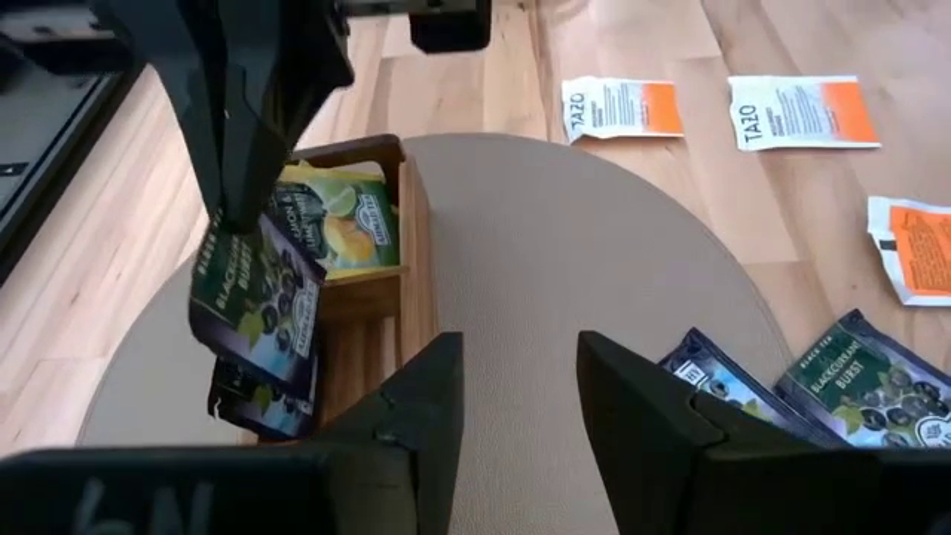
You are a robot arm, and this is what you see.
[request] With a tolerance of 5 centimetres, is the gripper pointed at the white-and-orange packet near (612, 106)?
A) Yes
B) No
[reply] B
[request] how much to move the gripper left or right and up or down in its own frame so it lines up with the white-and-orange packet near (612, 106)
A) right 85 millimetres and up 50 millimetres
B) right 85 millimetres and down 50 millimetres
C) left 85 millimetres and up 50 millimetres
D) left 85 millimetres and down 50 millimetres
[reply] A
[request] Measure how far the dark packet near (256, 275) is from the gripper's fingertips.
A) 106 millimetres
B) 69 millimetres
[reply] A
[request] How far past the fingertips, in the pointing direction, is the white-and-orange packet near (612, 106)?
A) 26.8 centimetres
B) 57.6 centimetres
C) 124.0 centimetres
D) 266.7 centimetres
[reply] A
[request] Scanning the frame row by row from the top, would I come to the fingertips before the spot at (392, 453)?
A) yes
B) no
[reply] A
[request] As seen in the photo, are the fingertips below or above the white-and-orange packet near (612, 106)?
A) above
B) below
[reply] B
